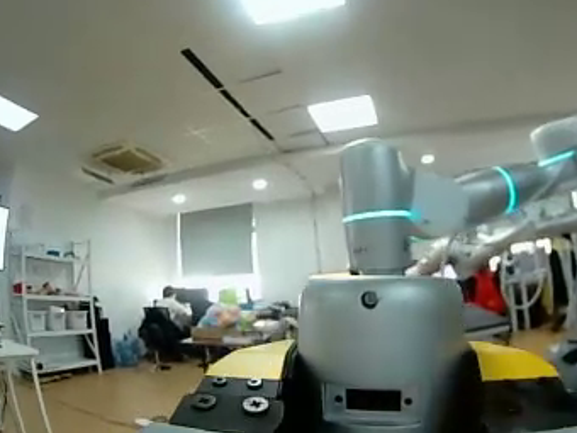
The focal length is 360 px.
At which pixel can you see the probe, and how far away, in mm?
(380,423), 77 mm

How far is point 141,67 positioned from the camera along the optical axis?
246.6 centimetres

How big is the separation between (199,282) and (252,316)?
120.73 inches

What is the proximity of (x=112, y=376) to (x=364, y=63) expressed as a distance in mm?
4530

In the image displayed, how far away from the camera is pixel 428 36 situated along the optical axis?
2.239 meters

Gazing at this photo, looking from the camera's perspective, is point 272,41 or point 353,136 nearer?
point 272,41

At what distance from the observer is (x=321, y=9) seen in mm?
2017

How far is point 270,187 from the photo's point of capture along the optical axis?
5.148 meters

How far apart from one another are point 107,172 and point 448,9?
4.443m

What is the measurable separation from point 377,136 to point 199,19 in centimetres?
256.1

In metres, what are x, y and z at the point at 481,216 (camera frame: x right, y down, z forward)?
(0.354, 0.004, 0.598)

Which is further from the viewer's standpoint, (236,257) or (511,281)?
(236,257)

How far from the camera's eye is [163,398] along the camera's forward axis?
10.309 ft

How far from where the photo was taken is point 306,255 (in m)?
5.053

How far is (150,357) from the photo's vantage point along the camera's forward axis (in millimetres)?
5048

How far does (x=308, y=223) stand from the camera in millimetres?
5145

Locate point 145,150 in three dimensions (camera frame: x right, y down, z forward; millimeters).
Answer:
(-1723, -721, 3953)

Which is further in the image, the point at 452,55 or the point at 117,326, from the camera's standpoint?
the point at 117,326
